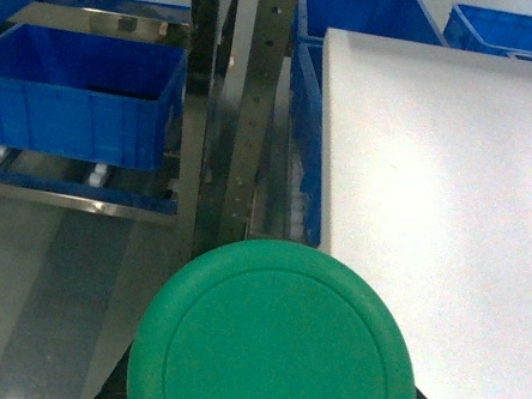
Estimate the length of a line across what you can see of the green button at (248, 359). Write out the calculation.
Physical span ≈ 3.9 cm
Edges: (130, 359), (410, 359)
Span in the image = 410 - 130 = 280 px
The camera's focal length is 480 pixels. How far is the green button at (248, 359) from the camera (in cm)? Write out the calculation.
Depth = focal length · physical span / span in the image = 480 · 3.9 / 280 = 6.7 cm
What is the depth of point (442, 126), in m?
0.458
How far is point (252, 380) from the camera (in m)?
0.064
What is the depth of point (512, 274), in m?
0.343
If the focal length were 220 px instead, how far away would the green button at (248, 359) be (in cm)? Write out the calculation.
Depth = focal length · physical span / span in the image = 220 · 3.9 / 280 = 3.1 cm
